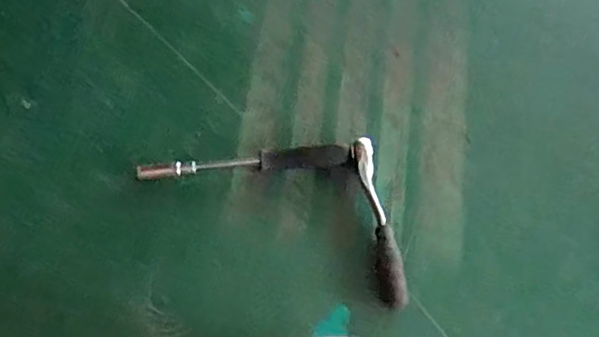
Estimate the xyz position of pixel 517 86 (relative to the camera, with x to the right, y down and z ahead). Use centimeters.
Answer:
(20.9, -7.9, 55.1)

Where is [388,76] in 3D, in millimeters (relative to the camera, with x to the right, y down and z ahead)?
(87, -90, 560)

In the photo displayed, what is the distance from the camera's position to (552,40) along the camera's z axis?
22.50 inches

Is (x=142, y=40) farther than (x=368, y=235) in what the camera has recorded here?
Yes

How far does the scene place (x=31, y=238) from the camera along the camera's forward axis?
506 millimetres

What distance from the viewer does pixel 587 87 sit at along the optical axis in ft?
1.804

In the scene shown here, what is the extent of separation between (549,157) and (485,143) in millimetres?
58

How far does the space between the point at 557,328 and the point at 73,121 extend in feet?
1.528

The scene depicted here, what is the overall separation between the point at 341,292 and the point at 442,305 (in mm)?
83

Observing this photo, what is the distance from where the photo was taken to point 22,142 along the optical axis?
1.772ft

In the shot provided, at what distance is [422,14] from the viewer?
585mm

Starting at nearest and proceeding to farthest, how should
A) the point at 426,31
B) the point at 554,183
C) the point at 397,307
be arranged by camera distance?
the point at 397,307 → the point at 554,183 → the point at 426,31

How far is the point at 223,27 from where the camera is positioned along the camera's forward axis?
1.927ft

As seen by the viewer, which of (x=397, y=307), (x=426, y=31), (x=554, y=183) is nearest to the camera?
(x=397, y=307)

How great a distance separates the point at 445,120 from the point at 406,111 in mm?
37

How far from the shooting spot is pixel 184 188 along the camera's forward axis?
51.7 cm

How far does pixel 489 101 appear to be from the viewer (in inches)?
21.53

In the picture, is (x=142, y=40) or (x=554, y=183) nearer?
(x=554, y=183)

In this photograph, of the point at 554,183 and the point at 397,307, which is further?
the point at 554,183

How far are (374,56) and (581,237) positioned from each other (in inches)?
9.90

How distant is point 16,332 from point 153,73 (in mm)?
262

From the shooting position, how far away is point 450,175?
20.56 inches

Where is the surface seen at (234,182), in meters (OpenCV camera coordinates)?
(-0.058, 0.012, 0.521)
